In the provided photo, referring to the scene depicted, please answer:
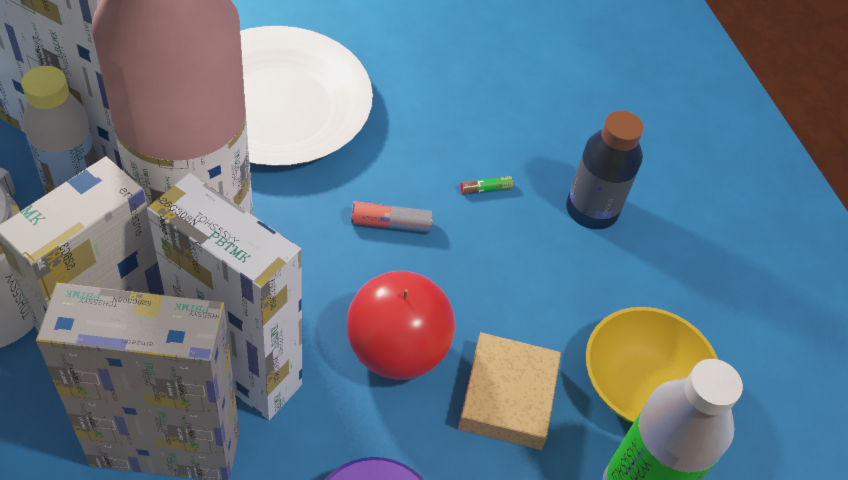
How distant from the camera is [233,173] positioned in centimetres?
69.3

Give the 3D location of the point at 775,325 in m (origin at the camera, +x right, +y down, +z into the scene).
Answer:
(0.282, 0.069, 0.810)

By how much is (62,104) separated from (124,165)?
84 mm

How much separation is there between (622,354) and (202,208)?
0.349 metres

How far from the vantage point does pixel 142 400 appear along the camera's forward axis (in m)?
0.598

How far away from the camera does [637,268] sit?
0.830m

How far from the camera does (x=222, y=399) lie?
2.013 feet

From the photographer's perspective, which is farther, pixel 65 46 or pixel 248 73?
pixel 248 73

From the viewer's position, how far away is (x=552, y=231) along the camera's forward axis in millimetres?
844

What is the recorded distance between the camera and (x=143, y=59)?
585mm

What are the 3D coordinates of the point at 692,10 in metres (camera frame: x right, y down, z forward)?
(0.273, -0.233, 1.025)

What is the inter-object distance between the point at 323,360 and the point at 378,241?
0.387 feet

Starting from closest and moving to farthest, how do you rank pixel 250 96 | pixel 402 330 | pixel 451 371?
pixel 402 330
pixel 451 371
pixel 250 96

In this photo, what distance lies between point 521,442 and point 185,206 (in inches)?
11.59

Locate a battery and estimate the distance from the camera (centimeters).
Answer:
(391,217), 81.5 centimeters

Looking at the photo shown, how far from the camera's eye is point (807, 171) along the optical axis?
911mm

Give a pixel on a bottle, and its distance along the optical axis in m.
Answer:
(681, 427), 0.601 m

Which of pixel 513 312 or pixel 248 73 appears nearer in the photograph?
pixel 513 312

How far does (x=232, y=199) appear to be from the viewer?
2.337 ft
